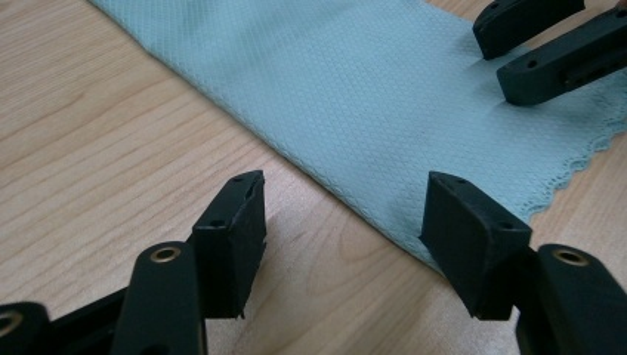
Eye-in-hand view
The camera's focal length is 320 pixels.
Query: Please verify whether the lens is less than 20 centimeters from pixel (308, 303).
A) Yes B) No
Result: A) Yes
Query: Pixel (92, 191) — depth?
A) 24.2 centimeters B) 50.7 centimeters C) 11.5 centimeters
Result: C) 11.5 centimeters
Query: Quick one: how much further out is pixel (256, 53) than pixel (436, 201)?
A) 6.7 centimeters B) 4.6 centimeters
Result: A) 6.7 centimeters
